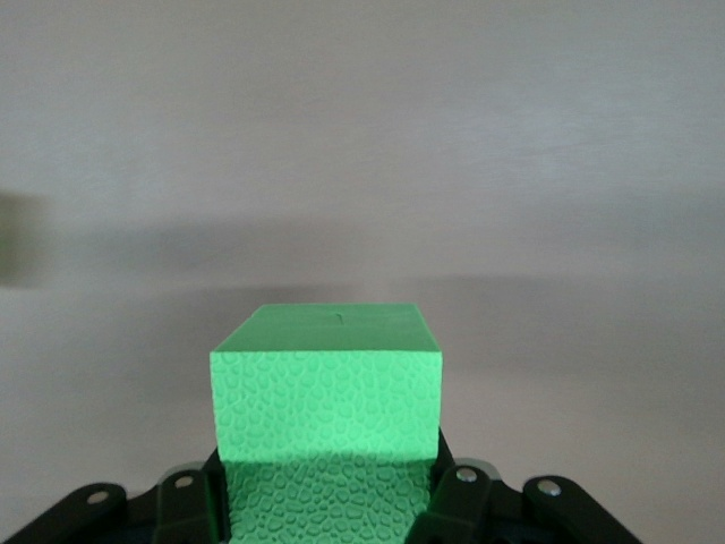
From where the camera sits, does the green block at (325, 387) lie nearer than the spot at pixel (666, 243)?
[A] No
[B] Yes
B
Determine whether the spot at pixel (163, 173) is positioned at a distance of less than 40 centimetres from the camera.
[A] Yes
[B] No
A
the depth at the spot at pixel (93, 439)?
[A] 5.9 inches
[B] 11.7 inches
B
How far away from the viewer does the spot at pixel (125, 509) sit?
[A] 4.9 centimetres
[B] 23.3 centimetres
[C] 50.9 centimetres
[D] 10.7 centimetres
D
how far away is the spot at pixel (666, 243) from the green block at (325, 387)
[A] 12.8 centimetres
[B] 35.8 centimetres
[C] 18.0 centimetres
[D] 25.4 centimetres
D
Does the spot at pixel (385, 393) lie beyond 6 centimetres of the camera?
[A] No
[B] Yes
B
